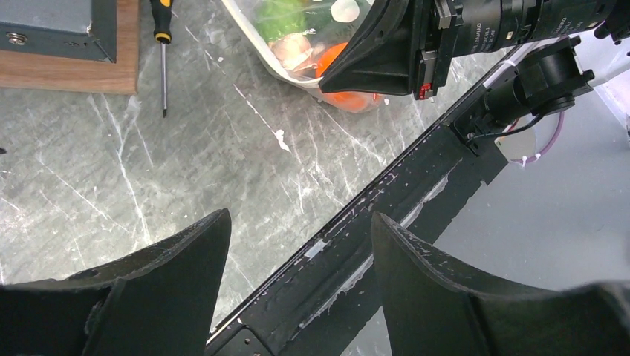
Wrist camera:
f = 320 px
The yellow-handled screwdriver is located 37.4 cm from the end effector's fingertips.
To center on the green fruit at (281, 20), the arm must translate left.
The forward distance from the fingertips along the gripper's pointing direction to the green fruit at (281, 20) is 30.3 cm.
